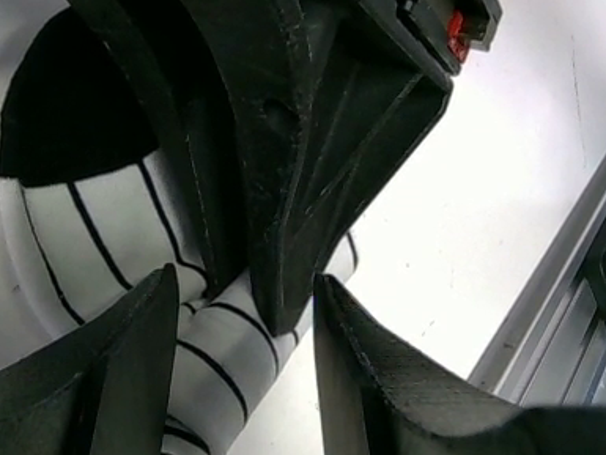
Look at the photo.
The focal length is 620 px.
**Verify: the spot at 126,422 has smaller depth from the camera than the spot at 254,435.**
yes

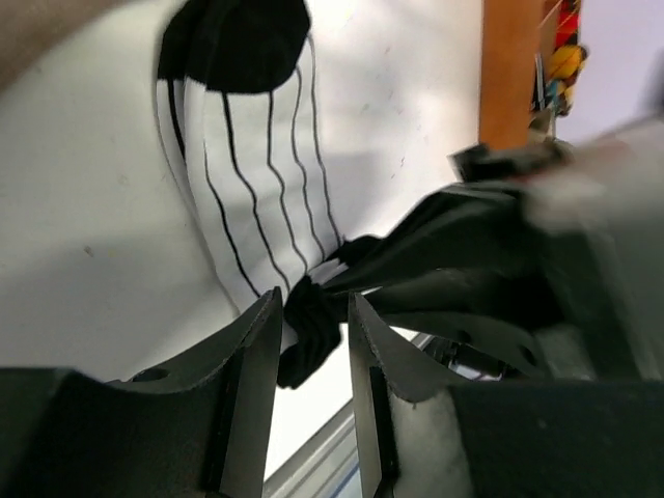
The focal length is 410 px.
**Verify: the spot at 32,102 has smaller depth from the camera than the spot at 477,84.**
yes

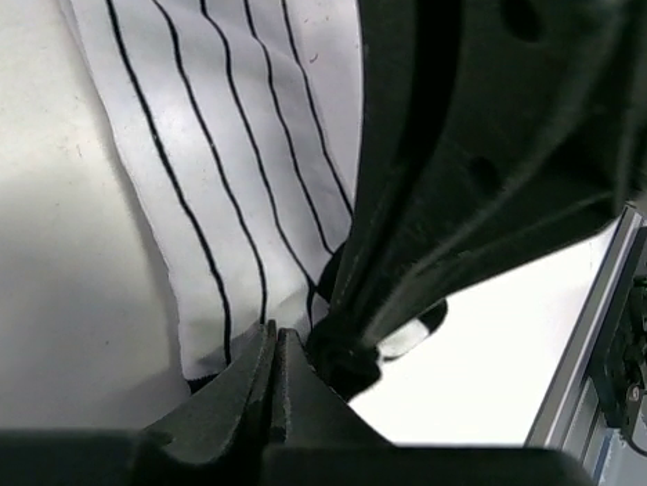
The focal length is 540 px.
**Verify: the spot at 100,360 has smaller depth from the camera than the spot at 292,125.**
yes

